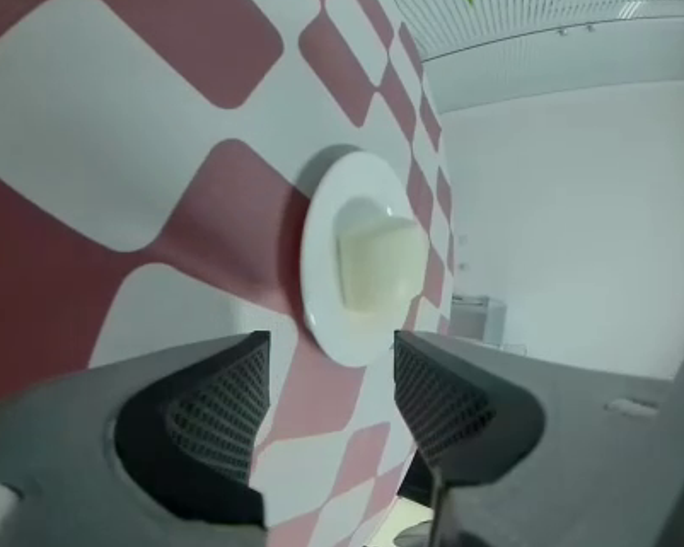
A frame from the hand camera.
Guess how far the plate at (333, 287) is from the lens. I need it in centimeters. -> 17.0 cm
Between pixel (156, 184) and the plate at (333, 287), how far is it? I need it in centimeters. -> 11.7 cm
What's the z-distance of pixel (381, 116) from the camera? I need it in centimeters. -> 21.2 cm
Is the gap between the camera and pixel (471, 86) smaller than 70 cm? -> no
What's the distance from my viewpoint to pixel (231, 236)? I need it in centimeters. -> 11.2 cm
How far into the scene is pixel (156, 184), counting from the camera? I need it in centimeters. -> 8.3 cm
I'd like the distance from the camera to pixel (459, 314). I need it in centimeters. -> 240.3 cm
